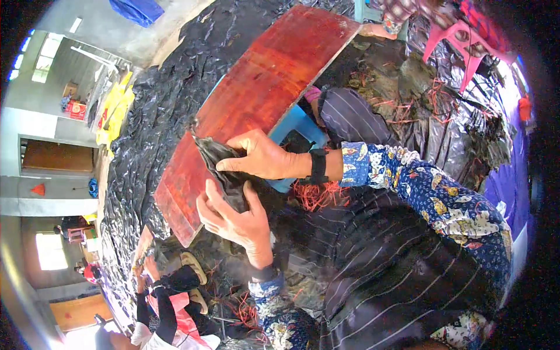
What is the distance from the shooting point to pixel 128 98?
1.45 meters

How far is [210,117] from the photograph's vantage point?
1.625 feet

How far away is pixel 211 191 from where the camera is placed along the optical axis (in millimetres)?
272

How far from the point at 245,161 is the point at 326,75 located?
0.79 m

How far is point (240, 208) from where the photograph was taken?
31.4 centimetres

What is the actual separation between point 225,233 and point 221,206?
0.06 m

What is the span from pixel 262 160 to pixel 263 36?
450 mm

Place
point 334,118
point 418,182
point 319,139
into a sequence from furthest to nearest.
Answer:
1. point 319,139
2. point 334,118
3. point 418,182

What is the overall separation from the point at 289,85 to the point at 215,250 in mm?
998

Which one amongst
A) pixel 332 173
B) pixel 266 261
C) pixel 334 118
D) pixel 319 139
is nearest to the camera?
pixel 332 173

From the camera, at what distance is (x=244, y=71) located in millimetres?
461

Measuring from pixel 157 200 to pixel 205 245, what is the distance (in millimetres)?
553

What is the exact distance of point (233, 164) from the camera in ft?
0.91

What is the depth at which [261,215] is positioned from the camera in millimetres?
310

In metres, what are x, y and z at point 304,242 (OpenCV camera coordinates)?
(0.094, 0.182, 0.442)

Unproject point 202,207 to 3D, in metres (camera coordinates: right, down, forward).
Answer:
(-0.110, 0.057, 0.283)

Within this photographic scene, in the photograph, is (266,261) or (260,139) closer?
(260,139)

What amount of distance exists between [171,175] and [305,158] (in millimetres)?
479

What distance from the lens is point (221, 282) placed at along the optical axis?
3.259 ft

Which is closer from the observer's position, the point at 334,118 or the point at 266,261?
the point at 266,261

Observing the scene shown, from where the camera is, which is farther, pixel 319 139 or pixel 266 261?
pixel 319 139

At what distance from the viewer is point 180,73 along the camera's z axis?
1213 millimetres

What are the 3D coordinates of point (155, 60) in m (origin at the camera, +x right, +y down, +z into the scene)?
(-1.238, -1.238, 1.392)
